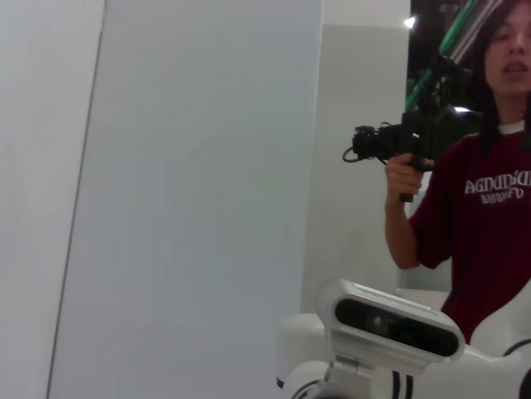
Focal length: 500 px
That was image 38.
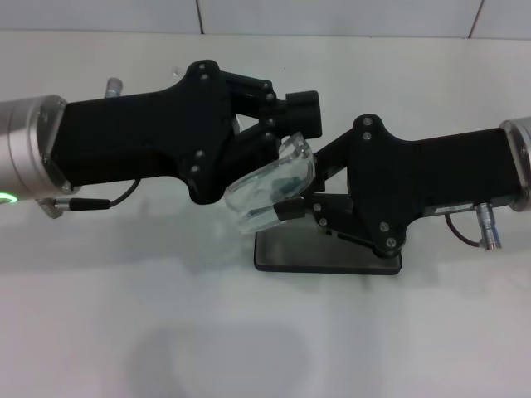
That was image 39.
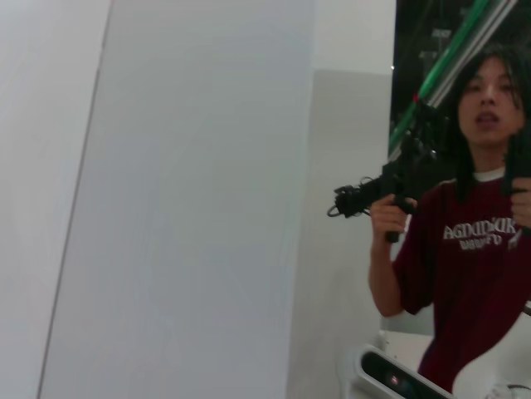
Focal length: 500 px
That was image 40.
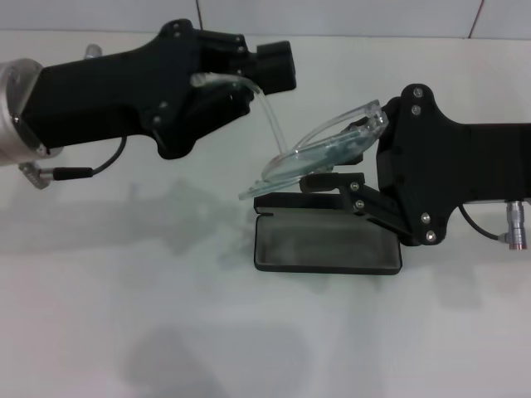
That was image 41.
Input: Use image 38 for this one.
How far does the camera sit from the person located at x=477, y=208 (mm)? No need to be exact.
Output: 1056mm
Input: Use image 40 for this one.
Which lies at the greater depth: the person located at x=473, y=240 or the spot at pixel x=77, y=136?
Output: the person located at x=473, y=240
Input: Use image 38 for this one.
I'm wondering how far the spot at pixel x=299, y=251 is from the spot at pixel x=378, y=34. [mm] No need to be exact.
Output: 1178mm
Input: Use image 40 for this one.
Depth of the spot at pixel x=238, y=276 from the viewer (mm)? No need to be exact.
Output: 821mm
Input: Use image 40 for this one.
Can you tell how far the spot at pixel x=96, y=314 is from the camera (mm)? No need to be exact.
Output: 804mm
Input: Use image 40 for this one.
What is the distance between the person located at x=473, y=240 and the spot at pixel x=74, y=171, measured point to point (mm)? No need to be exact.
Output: 783mm
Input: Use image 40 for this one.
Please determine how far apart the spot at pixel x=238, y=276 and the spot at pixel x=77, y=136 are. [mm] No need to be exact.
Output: 344mm
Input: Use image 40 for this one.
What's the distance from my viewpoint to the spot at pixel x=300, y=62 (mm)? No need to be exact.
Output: 878mm
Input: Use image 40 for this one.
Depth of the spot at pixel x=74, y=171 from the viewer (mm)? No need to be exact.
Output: 822mm
